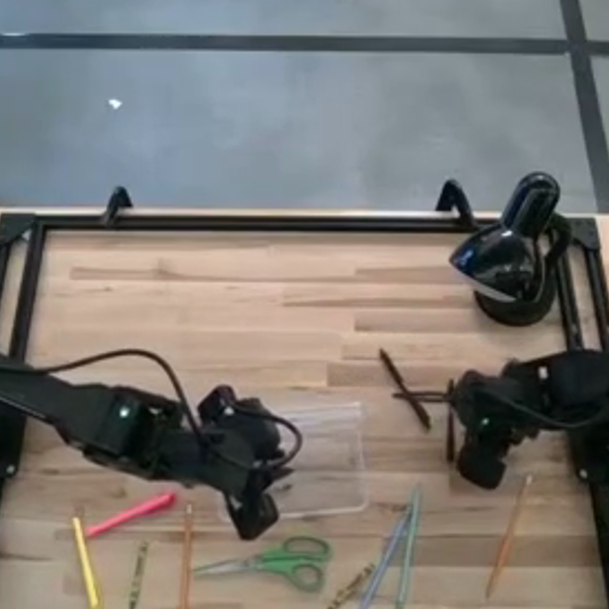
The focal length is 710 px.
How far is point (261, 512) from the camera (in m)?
0.76
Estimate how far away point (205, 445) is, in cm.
66.6
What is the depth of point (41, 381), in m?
0.67
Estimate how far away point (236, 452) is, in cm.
68.9
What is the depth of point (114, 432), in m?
0.68
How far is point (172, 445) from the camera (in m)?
0.68
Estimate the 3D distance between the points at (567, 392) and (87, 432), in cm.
52.5
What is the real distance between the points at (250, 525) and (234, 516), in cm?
2.7
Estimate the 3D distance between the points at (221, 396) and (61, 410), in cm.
21.2
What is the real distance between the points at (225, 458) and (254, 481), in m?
0.12
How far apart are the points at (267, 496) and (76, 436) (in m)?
0.22
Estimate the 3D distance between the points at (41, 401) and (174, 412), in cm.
12.7
